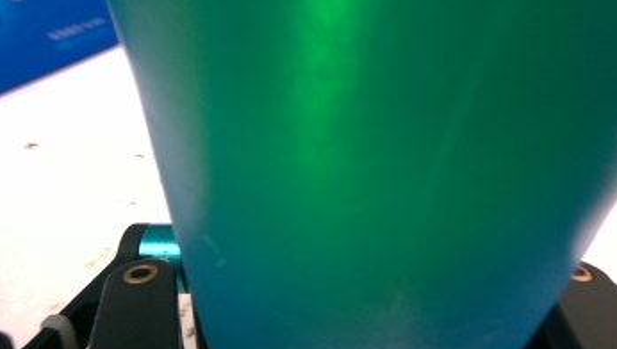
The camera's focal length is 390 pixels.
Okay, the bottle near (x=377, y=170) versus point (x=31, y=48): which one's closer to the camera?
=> The bottle near (x=377, y=170).
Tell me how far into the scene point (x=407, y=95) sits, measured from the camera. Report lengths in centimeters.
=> 3.9 centimeters.
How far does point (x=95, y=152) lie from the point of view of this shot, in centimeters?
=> 24.6 centimeters.
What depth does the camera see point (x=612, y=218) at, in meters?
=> 0.219 meters.
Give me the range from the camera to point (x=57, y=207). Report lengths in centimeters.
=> 21.0 centimeters.
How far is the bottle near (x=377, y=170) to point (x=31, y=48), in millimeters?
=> 350 millimeters.
